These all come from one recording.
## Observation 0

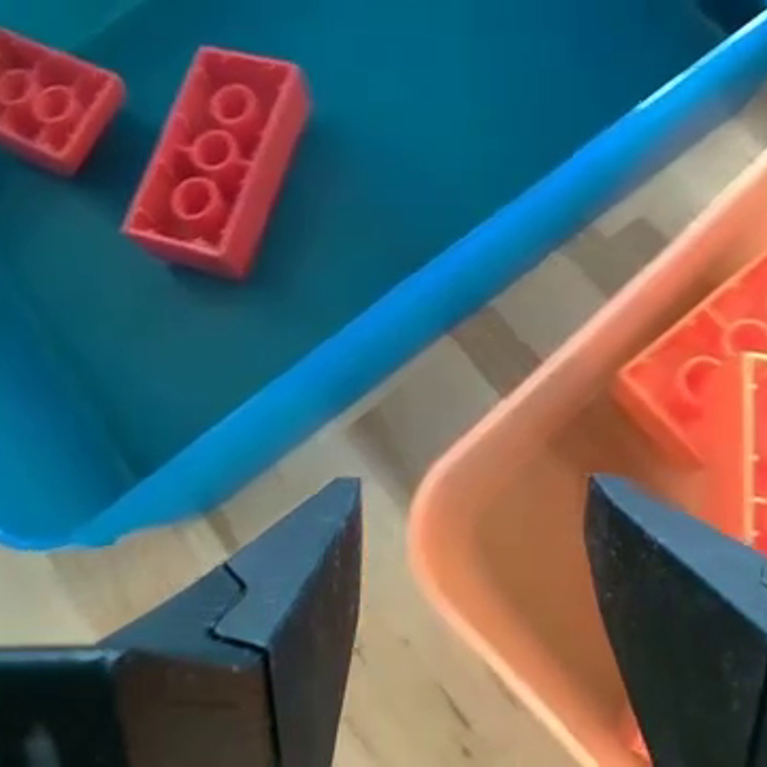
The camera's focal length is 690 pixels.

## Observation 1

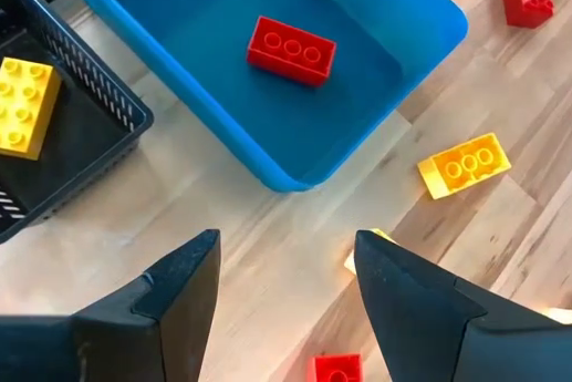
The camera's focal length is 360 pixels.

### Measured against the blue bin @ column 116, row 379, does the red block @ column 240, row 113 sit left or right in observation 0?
right

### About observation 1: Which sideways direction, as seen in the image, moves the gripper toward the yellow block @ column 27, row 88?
left

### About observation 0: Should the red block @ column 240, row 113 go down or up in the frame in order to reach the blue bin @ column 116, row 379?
down

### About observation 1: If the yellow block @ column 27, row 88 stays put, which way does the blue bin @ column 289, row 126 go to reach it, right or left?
left

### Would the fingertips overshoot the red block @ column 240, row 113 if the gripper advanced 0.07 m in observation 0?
no

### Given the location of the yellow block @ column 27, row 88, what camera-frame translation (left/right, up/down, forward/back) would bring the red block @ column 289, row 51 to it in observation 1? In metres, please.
0.180 m to the left, 0.042 m down, 0.048 m back

